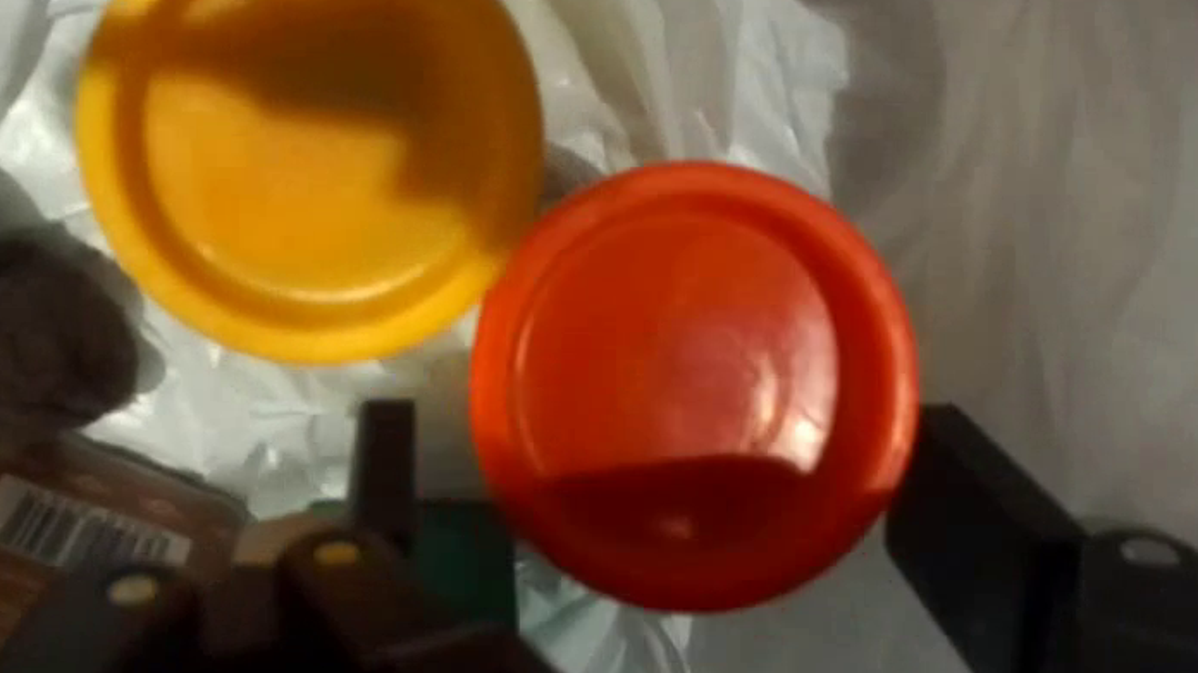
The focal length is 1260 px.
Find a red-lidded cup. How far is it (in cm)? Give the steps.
Pixel: (691, 360)
Edge pixels: (693, 162), (693, 613)
Apparent size = 613 - 162 = 451 px
True size ≈ 5.1 cm
Distance from the camera = focal length * true size / apparent size = 1260 * 5.1 / 451 = 14.2 cm
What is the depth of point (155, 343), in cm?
19.9
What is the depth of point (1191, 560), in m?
0.121
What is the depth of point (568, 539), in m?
0.144
